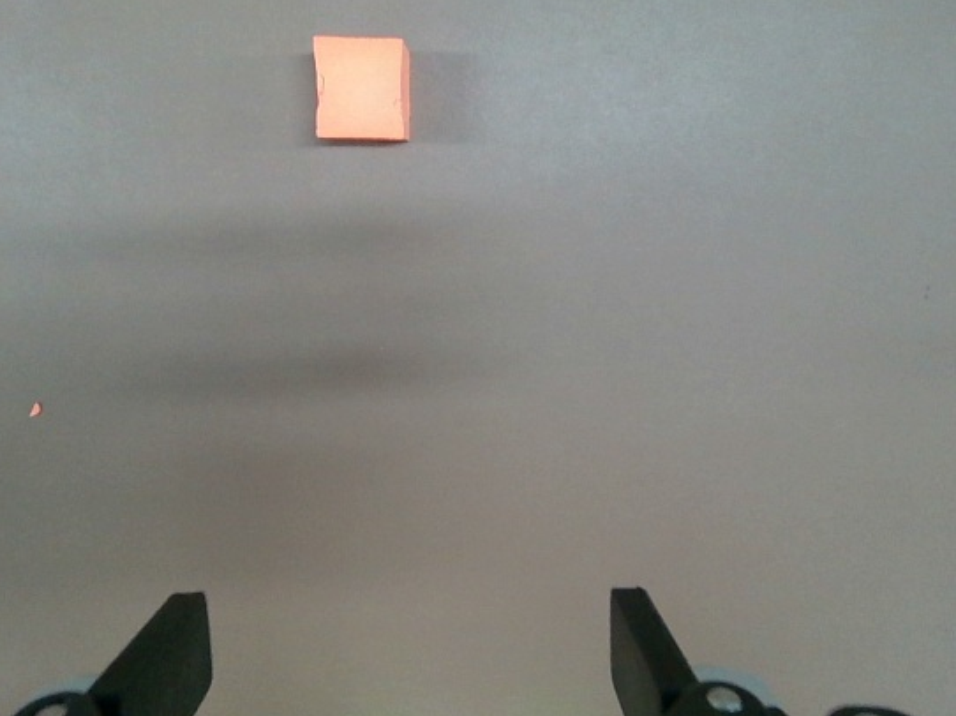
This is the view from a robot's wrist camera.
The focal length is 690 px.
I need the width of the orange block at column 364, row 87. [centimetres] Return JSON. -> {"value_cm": 6.2}
